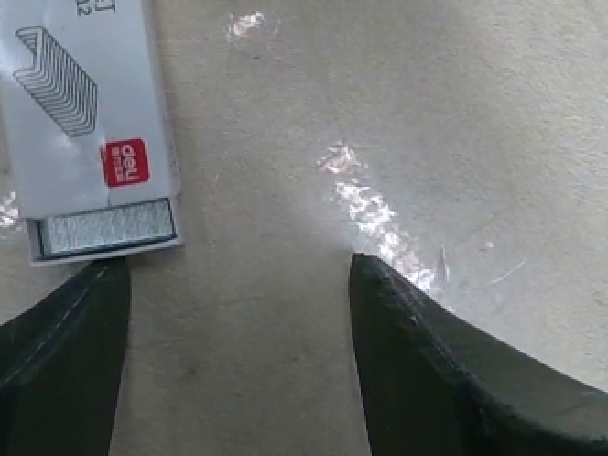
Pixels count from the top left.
> What's the spatial distance between point [486, 182] and point [233, 339]? In cm, please. A rough figure will do. Write numbers in words.
six centimetres
> Can you estimate how far point [392, 412] is from point [319, 308]? In cm, please. A rough figure will do. Write numbers in words.
five centimetres
> what is the distance from camera to point [486, 182] minus the distance to point [392, 412]
In cm, please. A rough figure will do. Write numbers in words.
five centimetres
> In the actual world, point [292, 162] is how far from point [489, 396]? In cm, please. A rough figure will do. Write numbers in words.
eight centimetres
> If I'm looking through this camera, how far away is point [489, 396]? In cm, please. A rough figure will do. Write numbers in words.
eight centimetres
> Could you estimate how far point [132, 270] is from the camera? In cm, please. A rough figure will do. Write numbers in words.
fifteen centimetres
> I want to know how far point [292, 162] is from the camera. In cm, please. A rough figure will do. Write numbers in words.
fifteen centimetres
> Please tell me the depth of point [319, 308] as seen from the camera. In cm, please. A rough figure will do. Write numbers in words.
sixteen centimetres
